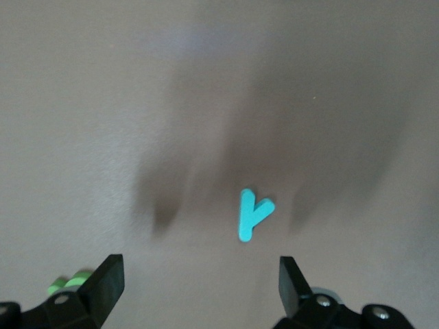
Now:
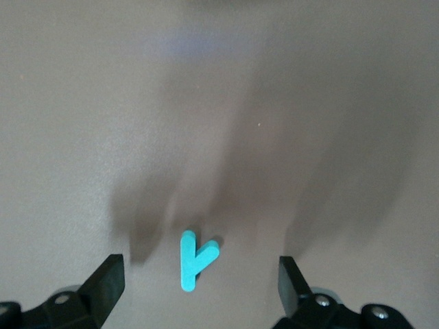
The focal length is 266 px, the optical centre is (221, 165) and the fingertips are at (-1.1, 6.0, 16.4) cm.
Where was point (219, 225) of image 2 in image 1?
[270, 186]
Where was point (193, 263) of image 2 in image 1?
[251, 217]
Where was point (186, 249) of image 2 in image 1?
[247, 204]
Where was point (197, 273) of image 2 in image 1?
[255, 225]
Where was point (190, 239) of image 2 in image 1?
[250, 195]
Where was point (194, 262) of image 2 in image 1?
[252, 215]
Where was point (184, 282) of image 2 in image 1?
[242, 233]
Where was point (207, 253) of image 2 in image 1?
[264, 208]
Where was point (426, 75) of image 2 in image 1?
out of view
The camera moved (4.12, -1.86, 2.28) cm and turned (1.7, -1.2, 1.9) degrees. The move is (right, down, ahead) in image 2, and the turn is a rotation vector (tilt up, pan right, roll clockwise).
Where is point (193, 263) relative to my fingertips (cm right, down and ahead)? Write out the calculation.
In image 1: (251, 217)
Lens distortion: small
With the camera's turn undone = (251, 217) rotated by (-1.7, 1.2, -1.9) degrees = (259, 224)
Disparity in x = 259 − 193 = 66 px
Pixels from centre = 259 − 221 = 38 px
Depth = (focal length × move right − pixels from centre × move ahead) ÷ disparity = (266 × 4.12 − 38 × 2.28) ÷ 66 = (1095.92 − 86.64) ÷ 66 = 1009.28 ÷ 66 = 15.3 cm
Right of the camera = (x − centre x) × depth ÷ focal length = (193 − 221) × 15.3 ÷ 266 = -1.6 cm
Down from the camera = (y − centre y) × depth ÷ focal length = (263 − 165) × 15.3 ÷ 266 = 5.6 cm
Offset = (right, down, depth) − fingertips = (-1.6, 5.6, 15.3) − (-1.1, 6.0, 16.4) = (-0.5, -0.4, -1.1) cm
Between the fingers? yes
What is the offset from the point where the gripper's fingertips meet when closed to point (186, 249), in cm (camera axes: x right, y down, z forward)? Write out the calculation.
In image 1: (247, 204)
Lens distortion: small
With the camera's turn undone = (247, 204) rotated by (-1.7, 1.2, -1.9) degrees = (254, 211)
Disparity in x = 254 − 186 = 68 px
Pixels from centre = 254 − 221 = 33 px
Depth = (focal length × move right − pixels from centre × move ahead) ÷ disparity = (266 × 4.12 − 33 × 2.28) ÷ 68 = (1095.92 − 75.24) ÷ 68 = 1020.68 ÷ 68 = 15.0 cm
Right of the camera = (x − centre x) × depth ÷ focal length = (186 − 221) × 15.0 ÷ 266 = -2.0 cm
Down from the camera = (y − centre y) × depth ÷ focal length = (249 − 165) × 15.0 ÷ 266 = 4.7 cm
Offset = (right, down, depth) − fingertips = (-2.0, 4.7, 15.0) − (-1.1, 6.0, 16.4) = (-0.9, -1.3, -1.4) cm
Between the fingers? maybe
